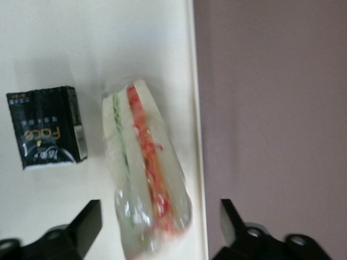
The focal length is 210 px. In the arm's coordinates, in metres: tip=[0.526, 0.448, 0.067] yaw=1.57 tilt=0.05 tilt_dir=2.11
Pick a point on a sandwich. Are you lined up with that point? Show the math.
Sandwich: pixel (145, 179)
Spot straight below the gripper: (162, 202)
Gap right in the image ≈ -0.011 m
Gap up in the image ≈ 0.022 m
Image right, in the arm's axes = (cos(yaw), sin(yaw)) = (cos(1.57), sin(1.57)) = (0.001, 1.000)
Image up, in the arm's axes = (-sin(yaw), cos(yaw)) = (-1.000, 0.001)
Move = gap right * image right + gap up * image up = -0.011 * (0.001, 1.000) + 0.022 * (-1.000, 0.001) = (-0.022, -0.011) m
Goal = tip + move = (0.526, 0.448) + (-0.022, -0.011) = (0.504, 0.437) m
Length of the move = sqrt((-0.022)^2 + (-0.011)^2) = 0.025 m
Lined up (within 0.02 m)? 0.025 >= 0.02, so no
